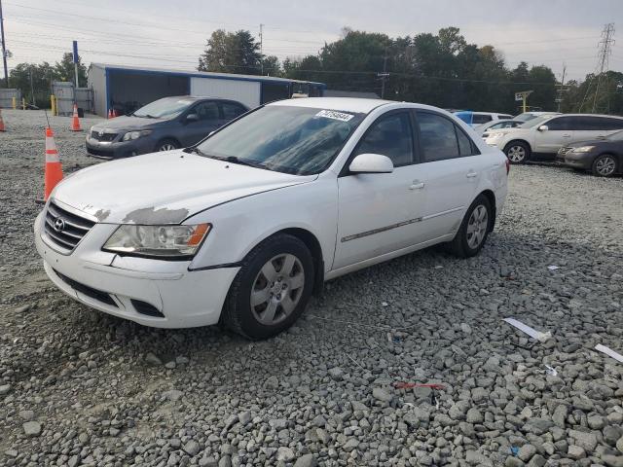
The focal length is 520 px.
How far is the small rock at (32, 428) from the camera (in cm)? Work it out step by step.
Endpoints: (23, 428), (41, 428)
Real size ≈ 9.3 cm
Apparent size = 41 − 23 = 18 px
Depth = focal length × real size / apparent size = 520 × 9.3 / 18 = 268.7 cm
